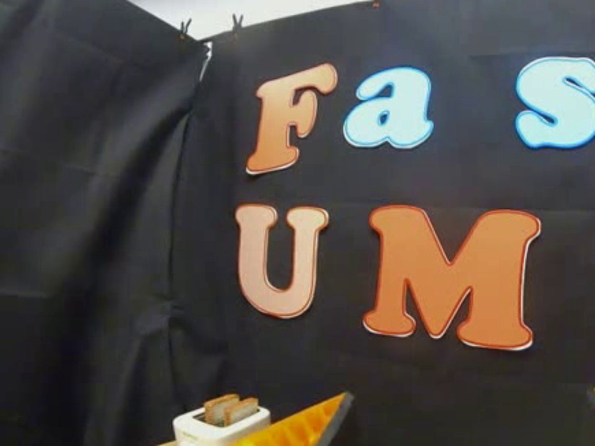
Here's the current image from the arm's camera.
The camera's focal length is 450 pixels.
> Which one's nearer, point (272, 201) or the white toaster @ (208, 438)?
the white toaster @ (208, 438)
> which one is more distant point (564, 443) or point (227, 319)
I'd go with point (227, 319).
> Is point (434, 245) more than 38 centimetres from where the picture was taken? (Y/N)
Y.
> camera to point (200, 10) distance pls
Approximately 174.8 centimetres.
